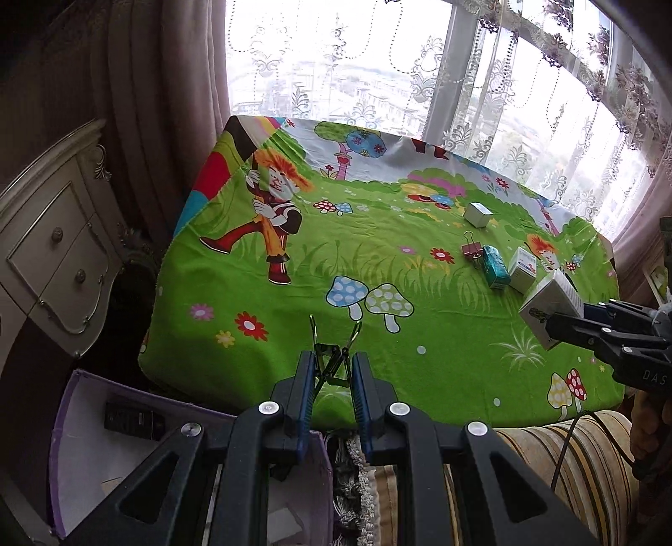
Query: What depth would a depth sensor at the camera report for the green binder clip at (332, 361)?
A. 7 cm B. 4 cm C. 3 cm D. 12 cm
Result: D
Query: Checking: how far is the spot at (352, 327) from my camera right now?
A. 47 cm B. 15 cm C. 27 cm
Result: C
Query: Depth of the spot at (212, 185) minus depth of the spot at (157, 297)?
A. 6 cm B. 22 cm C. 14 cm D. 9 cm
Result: A
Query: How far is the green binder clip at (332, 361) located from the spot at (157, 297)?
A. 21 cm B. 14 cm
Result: A
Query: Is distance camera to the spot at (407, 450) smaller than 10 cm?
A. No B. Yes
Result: B
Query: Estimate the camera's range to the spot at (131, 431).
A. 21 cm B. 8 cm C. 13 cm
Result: A
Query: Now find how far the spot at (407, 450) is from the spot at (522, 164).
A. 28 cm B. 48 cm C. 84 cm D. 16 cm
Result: C
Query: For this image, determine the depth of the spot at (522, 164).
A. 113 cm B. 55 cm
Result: B
